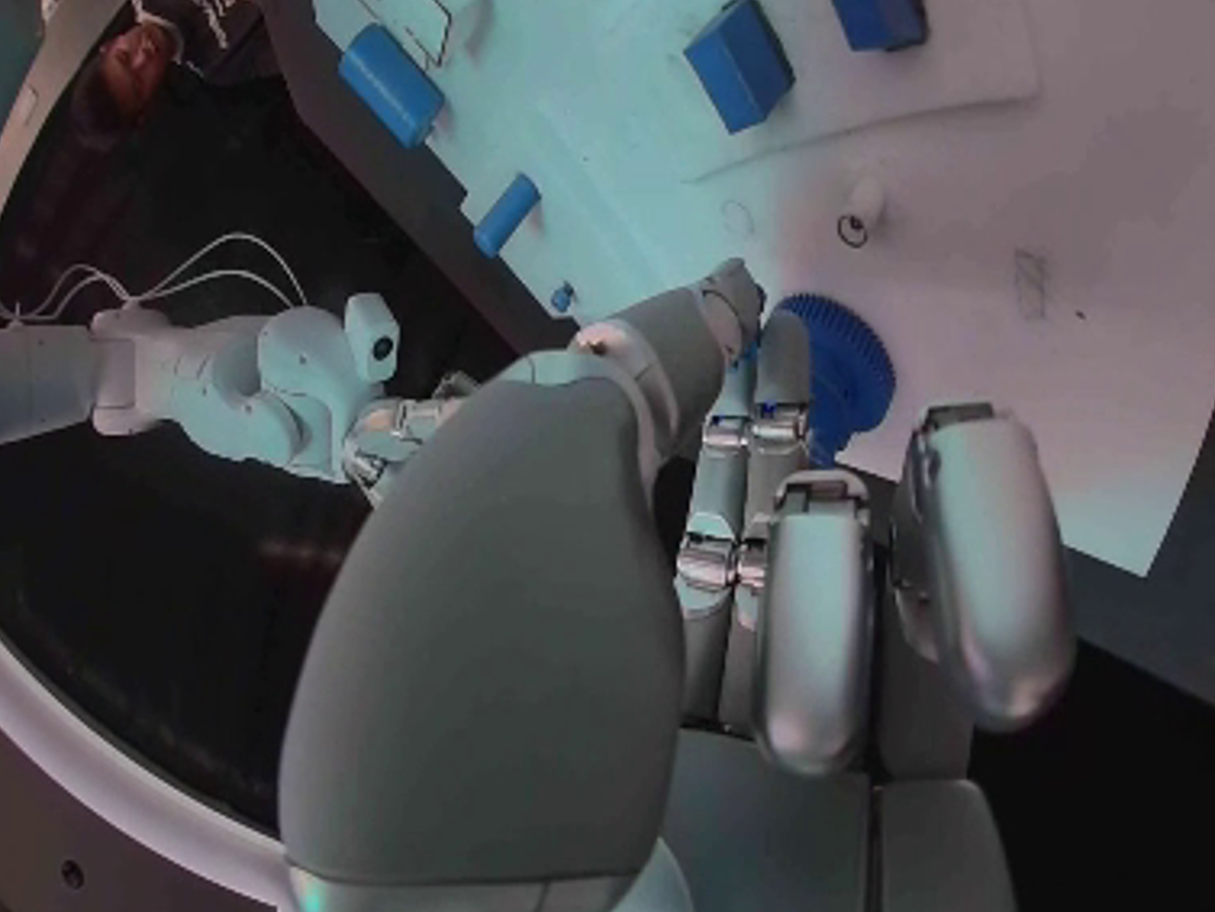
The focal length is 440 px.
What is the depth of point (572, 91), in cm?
14.9
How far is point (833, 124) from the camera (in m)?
0.091
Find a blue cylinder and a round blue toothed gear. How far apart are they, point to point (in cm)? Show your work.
Blue cylinder: pixel (378, 69), depth: about 17.3 cm
Round blue toothed gear: pixel (852, 372), depth: about 15.2 cm
Gap in the image plane: about 26.3 cm
Depth gap = 17.3 - 15.2 = 2.1 cm
Total distance = sqrt(gap in the image plane^2 + depth gap^2) = sqrt(26.3^2 + 2.1^2) = 26.4 cm
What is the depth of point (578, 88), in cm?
14.5
